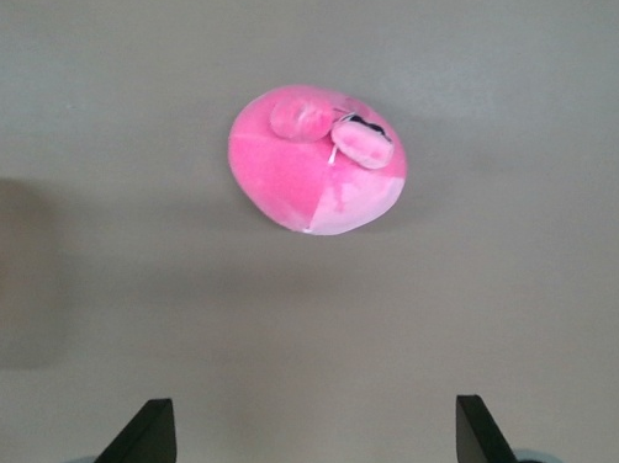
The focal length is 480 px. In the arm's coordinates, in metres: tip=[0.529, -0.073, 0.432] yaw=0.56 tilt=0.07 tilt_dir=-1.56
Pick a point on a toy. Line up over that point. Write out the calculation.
Toy: pixel (316, 159)
Where the gripper would land: (347, 231)
Gap right in the image: about -0.025 m
Gap up in the image: about 0.076 m
Image right, in the arm's axes = (cos(yaw), sin(yaw)) = (cos(0.56), sin(0.56)) = (0.847, 0.531)
Image up, in the arm's axes = (-sin(yaw), cos(yaw)) = (-0.531, 0.847)
Move = gap right * image right + gap up * image up = -0.025 * (0.847, 0.531) + 0.076 * (-0.531, 0.847) = (-0.062, 0.051) m
New position = tip + move = (0.529, -0.073) + (-0.062, 0.051) = (0.467, -0.022) m
Distance to move = sqrt((-0.062)^2 + 0.051^2) = 0.080 m
Lined up before the move (within 0.02 m)? 0.080 >= 0.02, so no
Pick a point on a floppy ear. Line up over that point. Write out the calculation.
Floppy ear: pixel (300, 118)
Where the gripper would land: (347, 231)
Gap right in the image: about -0.038 m
Gap up in the image: about 0.112 m
Image right, in the arm's axes = (cos(yaw), sin(yaw)) = (cos(0.56), sin(0.56)) = (0.847, 0.531)
Image up, in the arm's axes = (-sin(yaw), cos(yaw)) = (-0.531, 0.847)
Move = gap right * image right + gap up * image up = -0.038 * (0.847, 0.531) + 0.112 * (-0.531, 0.847) = (-0.092, 0.075) m
New position = tip + move = (0.529, -0.073) + (-0.092, 0.075) = (0.437, 0.002) m
Distance to move = sqrt((-0.092)^2 + 0.075^2) = 0.119 m
Lined up before the move (within 0.02 m)? 0.119 >= 0.02, so no
